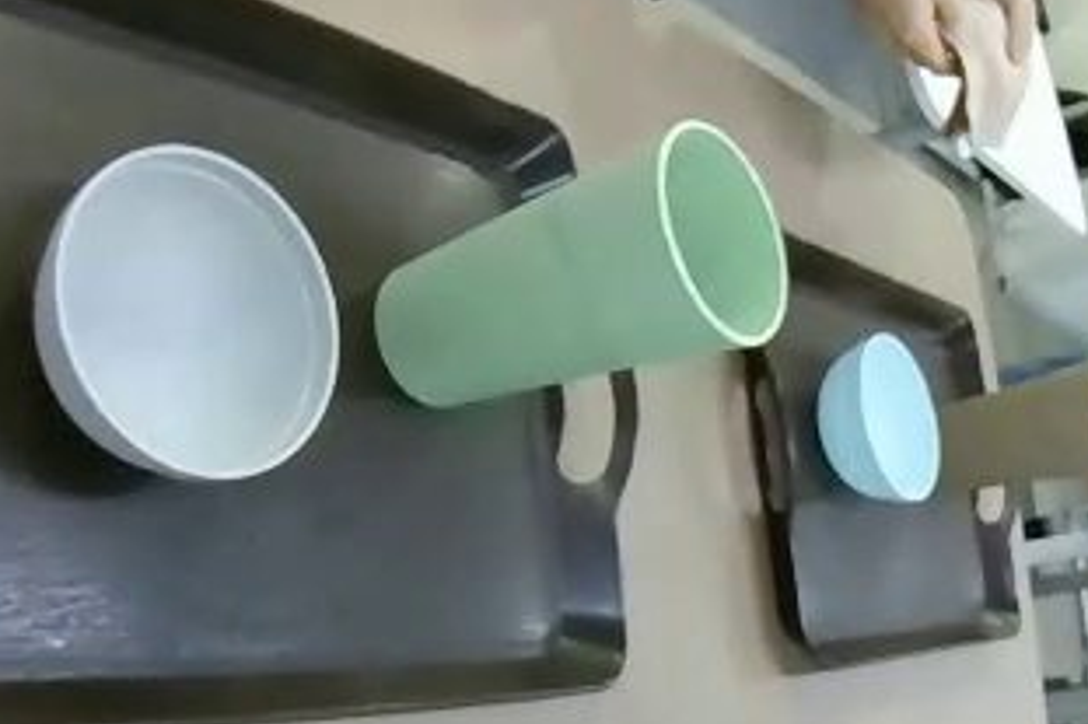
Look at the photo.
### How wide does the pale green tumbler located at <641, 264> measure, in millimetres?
77 millimetres

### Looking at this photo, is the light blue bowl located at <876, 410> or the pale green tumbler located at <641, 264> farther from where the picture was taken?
the light blue bowl

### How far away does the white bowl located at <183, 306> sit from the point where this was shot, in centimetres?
46.7 centimetres

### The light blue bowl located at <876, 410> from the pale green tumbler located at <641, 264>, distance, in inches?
17.3 inches

